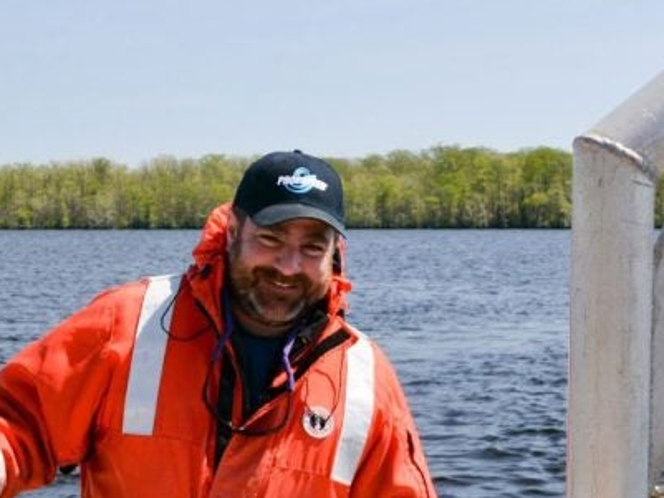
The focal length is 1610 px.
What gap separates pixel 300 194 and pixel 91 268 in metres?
51.2

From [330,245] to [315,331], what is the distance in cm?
17

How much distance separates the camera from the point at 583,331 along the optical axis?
6.90 ft

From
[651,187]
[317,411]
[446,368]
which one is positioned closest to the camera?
[651,187]

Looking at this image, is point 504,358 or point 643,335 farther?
point 504,358

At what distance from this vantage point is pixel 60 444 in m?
3.00

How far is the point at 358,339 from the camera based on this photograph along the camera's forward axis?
3.17 m

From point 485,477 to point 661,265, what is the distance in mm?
12723

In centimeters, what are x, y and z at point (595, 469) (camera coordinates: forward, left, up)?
(212, -35, -29)

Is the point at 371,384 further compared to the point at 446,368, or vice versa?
the point at 446,368

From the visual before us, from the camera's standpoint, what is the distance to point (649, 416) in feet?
6.95

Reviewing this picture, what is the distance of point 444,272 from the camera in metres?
47.6

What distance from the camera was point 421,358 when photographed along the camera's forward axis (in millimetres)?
23651

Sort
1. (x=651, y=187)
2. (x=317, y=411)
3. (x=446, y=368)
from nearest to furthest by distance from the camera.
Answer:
(x=651, y=187) → (x=317, y=411) → (x=446, y=368)

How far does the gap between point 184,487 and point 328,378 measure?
347mm

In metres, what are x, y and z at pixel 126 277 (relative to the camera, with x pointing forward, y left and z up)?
(46.27, 5.88, -0.82)

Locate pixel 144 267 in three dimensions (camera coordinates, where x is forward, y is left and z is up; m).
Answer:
(53.21, 6.16, -0.61)

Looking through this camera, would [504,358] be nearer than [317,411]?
No

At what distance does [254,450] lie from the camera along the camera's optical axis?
2.98m

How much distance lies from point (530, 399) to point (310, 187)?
16705mm

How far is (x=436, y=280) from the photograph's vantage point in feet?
141

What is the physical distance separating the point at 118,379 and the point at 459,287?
3722 cm

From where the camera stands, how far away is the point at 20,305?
36.1 meters
